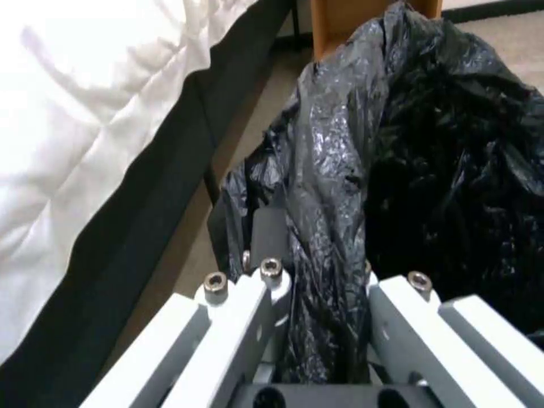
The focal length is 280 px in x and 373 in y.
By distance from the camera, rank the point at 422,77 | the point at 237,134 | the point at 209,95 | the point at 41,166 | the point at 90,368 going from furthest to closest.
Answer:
the point at 237,134
the point at 209,95
the point at 90,368
the point at 41,166
the point at 422,77

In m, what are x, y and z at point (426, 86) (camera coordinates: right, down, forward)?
(0.086, -0.048, 0.151)

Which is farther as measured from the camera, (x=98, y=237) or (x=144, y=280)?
(x=144, y=280)

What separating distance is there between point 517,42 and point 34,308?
1373 mm

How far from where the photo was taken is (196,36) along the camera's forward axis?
0.355 metres

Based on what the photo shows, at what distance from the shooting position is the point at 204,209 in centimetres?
74.7

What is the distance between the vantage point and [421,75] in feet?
0.482

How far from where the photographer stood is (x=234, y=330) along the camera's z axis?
0.071m

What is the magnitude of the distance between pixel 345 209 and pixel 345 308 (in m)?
0.024

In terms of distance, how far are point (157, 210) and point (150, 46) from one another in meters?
0.166

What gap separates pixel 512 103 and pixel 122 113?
11.39 inches

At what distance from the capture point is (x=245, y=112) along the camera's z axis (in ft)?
3.446

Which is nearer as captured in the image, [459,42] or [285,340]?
[285,340]

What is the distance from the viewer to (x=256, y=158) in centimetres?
14.0

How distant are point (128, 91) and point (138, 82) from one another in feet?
0.050

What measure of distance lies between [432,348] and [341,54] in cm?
10.1

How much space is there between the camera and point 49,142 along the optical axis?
180 millimetres

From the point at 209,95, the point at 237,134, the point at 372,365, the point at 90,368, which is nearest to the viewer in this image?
the point at 372,365

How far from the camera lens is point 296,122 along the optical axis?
0.379 feet

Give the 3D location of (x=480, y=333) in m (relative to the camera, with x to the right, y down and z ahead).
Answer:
(0.053, 0.025, 0.069)

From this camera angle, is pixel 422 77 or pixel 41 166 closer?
pixel 422 77

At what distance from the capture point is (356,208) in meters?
0.094

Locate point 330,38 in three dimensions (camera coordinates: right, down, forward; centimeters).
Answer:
(24.7, -51.8, 116.1)
